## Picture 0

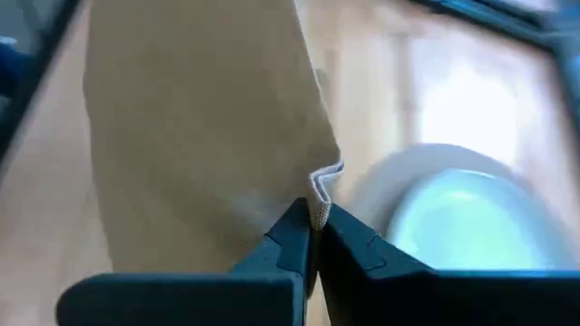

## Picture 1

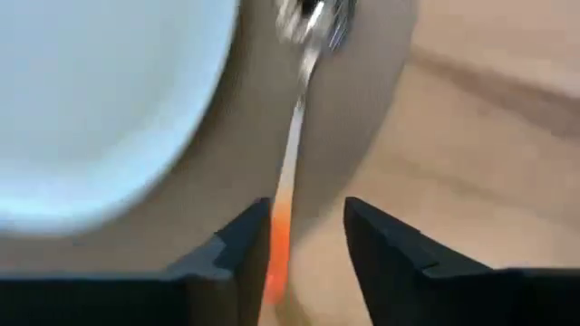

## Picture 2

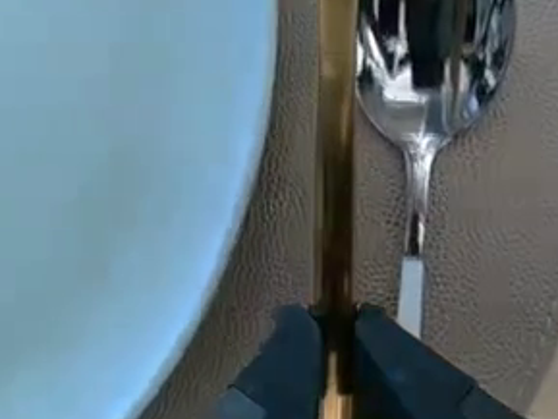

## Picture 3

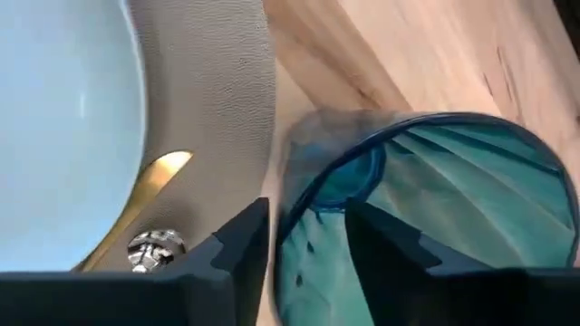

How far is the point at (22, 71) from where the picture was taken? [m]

Depth: 0.15m.

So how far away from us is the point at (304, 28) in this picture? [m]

I'd say 0.16m.

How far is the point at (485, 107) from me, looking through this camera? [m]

About 0.19m.

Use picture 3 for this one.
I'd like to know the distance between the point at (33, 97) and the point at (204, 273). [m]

Roughly 0.16m.

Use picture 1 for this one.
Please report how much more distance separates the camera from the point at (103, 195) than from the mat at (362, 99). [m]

About 0.03m further away.

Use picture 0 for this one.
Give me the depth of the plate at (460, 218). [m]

The plate at (460, 218) sits about 0.37m away.

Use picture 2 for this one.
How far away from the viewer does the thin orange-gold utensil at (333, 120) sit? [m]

Roughly 0.14m from the viewpoint.

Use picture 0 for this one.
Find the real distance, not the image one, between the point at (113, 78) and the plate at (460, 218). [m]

Roughly 0.38m in a straight line.

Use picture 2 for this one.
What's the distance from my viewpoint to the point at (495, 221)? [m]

The depth is 0.14m.

